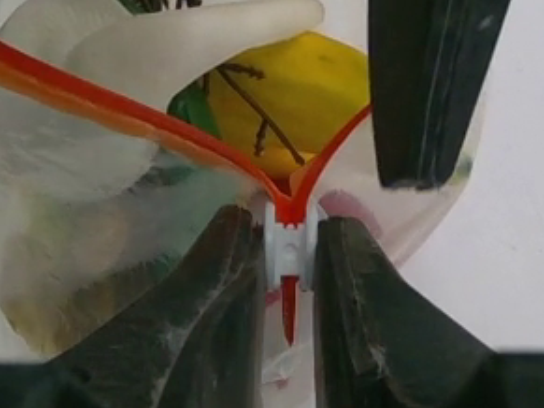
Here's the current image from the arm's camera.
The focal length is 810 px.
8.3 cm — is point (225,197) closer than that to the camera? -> no
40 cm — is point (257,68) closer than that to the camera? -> yes
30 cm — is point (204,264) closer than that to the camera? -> yes
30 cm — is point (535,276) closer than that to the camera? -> no
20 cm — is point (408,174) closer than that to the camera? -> yes
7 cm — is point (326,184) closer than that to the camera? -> no
